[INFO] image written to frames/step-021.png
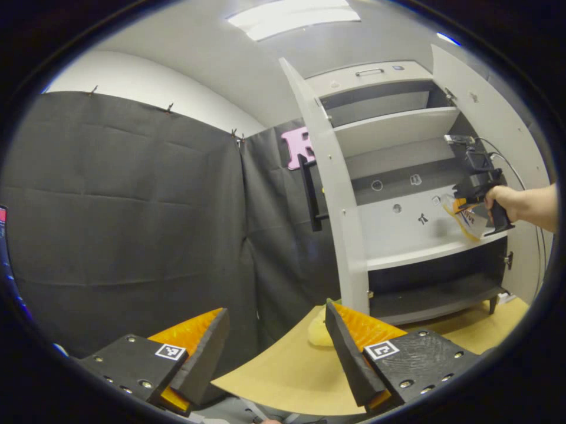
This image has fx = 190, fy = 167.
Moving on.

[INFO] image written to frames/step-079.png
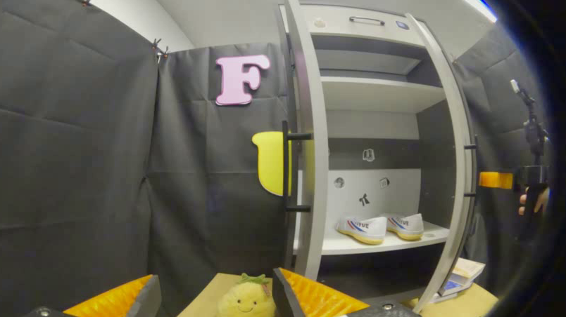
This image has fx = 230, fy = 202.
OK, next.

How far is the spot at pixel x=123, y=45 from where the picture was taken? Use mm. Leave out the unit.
838
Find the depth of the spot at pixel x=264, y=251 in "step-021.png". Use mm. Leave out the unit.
593
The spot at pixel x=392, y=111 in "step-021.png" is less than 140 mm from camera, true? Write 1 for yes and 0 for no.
0
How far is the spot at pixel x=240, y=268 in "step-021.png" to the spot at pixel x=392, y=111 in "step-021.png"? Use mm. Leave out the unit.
646
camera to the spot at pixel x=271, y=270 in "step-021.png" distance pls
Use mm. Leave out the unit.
573
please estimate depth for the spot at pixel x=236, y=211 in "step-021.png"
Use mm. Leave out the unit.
644
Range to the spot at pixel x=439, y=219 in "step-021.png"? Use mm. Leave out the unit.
295
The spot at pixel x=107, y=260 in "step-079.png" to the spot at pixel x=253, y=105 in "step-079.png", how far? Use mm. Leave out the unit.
1112
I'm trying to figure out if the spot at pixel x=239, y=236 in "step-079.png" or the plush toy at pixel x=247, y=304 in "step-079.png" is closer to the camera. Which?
plush toy at pixel x=247, y=304 in "step-079.png"
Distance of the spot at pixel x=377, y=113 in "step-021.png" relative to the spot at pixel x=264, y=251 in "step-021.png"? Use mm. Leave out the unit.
527
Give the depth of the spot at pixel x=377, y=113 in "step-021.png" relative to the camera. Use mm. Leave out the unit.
246
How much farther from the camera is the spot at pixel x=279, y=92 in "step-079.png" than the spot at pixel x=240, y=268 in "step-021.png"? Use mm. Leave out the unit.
564
